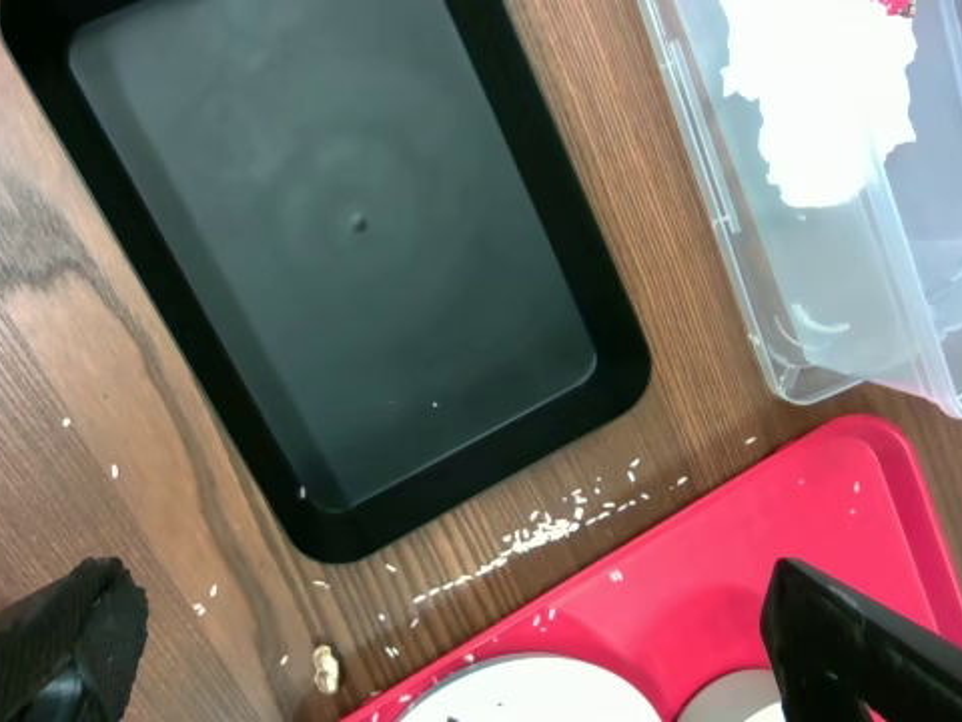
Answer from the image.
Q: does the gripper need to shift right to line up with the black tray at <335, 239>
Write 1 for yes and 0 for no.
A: 0
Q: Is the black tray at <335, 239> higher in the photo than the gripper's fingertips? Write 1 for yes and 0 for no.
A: 1.
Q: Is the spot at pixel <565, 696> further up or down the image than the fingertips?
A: Down.
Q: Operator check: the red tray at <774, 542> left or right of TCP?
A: Right.
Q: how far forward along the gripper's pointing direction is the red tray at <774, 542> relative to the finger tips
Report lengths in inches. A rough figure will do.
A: About 9 inches.
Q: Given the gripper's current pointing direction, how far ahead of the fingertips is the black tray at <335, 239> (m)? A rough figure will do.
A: About 0.23 meters.
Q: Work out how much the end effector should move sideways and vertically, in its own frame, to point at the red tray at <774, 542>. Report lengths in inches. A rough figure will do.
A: 7 inches to the right; 8 inches down.
